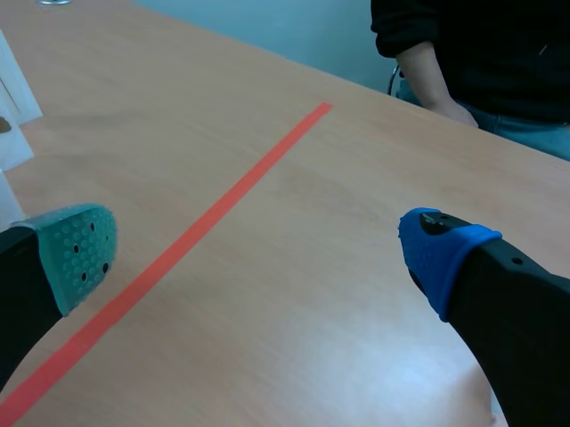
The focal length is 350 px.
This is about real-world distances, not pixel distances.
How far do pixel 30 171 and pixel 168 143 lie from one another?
16.8cm

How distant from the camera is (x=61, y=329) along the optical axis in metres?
0.303

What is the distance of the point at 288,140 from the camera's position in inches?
19.79

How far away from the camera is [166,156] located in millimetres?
461

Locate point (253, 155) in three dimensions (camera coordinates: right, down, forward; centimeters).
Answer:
(-5.1, -7.7, 47.6)

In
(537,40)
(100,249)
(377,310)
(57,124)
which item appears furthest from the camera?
(537,40)

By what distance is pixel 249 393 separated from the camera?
0.934 feet

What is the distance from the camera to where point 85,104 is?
1.708ft

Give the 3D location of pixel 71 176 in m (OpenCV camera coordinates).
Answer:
(-0.269, -0.044, 0.423)

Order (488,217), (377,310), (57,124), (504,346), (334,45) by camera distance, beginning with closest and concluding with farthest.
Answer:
1. (504,346)
2. (377,310)
3. (488,217)
4. (57,124)
5. (334,45)

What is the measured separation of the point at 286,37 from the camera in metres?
1.034

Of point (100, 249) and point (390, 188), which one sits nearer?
point (100, 249)

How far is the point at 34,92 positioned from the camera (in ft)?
1.740

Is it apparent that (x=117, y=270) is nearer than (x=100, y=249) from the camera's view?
No

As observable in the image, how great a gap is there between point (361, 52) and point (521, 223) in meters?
0.780

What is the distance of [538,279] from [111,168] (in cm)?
46.6

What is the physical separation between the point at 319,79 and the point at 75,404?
0.571m

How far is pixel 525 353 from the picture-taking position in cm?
6.9

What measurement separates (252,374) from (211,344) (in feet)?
0.147

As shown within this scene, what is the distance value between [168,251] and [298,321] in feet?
0.505

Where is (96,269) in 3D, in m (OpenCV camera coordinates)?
(-0.059, 0.017, 0.104)

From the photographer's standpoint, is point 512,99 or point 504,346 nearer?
point 504,346

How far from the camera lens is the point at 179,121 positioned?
20.15 inches
